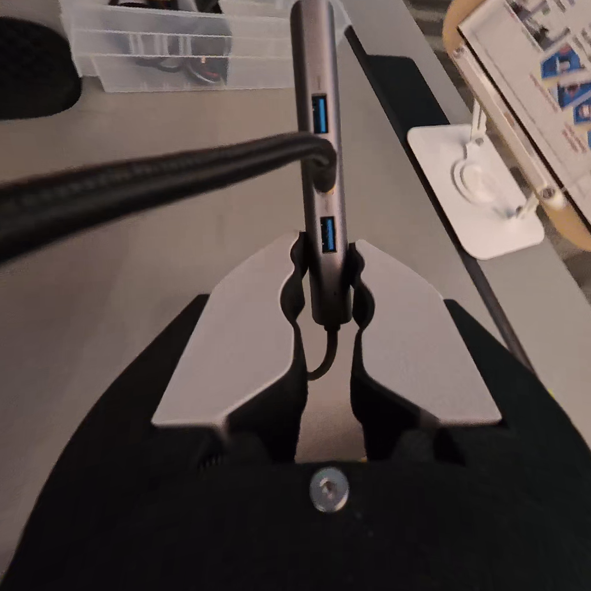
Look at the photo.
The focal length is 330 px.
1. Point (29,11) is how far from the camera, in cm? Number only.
38.6
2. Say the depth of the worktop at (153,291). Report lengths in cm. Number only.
32.2
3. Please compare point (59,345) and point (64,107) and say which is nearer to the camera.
point (59,345)
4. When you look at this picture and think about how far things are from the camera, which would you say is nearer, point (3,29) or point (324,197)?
point (324,197)
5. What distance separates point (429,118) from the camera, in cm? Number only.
48.1
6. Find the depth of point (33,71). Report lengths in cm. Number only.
34.5
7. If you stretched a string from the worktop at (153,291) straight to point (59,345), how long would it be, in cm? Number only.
7.7
